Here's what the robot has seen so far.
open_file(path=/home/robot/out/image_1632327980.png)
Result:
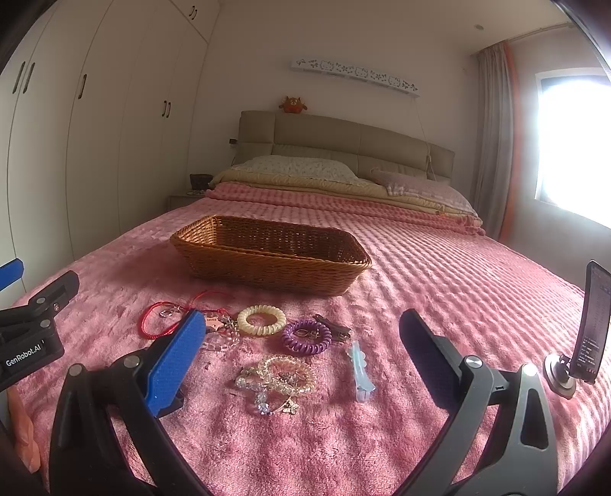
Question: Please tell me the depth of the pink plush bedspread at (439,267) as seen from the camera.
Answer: 0.51 metres.

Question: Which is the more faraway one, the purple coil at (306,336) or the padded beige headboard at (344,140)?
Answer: The padded beige headboard.

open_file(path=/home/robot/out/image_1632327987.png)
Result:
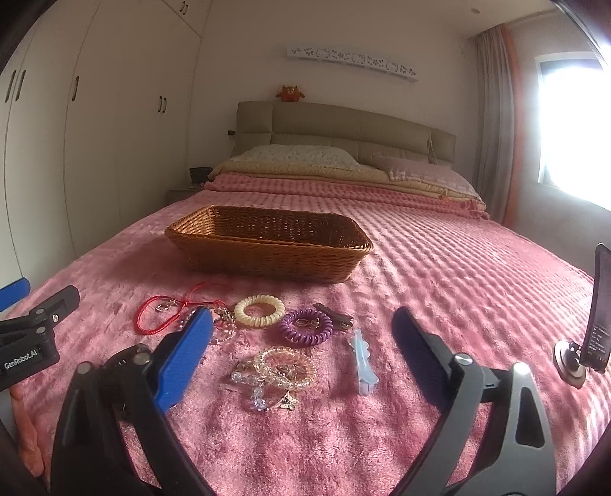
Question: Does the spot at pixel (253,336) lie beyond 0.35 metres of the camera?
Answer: Nope.

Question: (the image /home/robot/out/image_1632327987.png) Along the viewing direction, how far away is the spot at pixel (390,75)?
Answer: 1.57 metres.

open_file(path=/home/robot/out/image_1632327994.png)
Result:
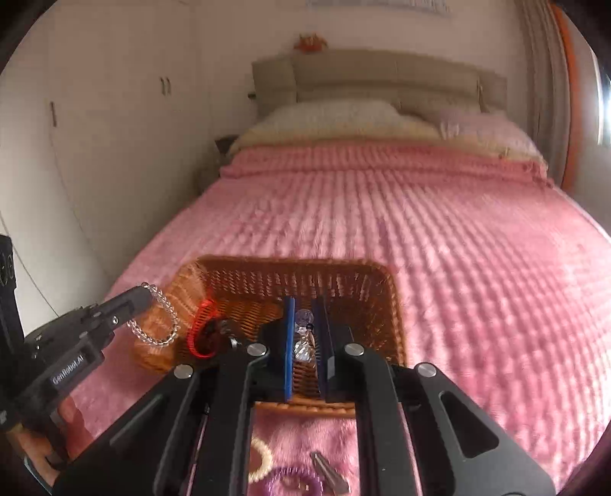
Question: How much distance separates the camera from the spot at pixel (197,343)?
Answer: 0.23 metres.

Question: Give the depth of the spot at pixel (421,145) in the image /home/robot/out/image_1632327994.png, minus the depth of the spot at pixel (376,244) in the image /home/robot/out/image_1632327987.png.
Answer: 0.38 metres.

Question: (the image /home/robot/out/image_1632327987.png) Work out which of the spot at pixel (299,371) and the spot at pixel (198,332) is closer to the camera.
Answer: The spot at pixel (198,332).

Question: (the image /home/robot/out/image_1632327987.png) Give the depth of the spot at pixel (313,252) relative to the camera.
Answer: 0.29 metres.

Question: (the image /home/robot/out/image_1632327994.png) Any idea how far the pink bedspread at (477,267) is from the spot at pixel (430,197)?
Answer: 0.29 metres.

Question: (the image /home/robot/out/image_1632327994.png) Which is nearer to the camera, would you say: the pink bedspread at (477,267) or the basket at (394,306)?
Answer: The basket.

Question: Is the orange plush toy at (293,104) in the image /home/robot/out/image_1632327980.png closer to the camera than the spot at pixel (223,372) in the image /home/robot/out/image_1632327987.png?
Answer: Nope.

